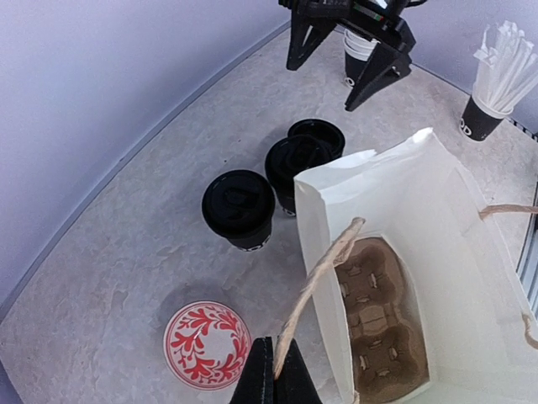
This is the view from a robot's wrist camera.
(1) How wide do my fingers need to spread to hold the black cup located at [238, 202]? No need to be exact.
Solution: 9 centimetres
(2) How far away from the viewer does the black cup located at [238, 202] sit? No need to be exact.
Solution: 34 centimetres
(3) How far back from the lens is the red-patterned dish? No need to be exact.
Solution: 38 centimetres
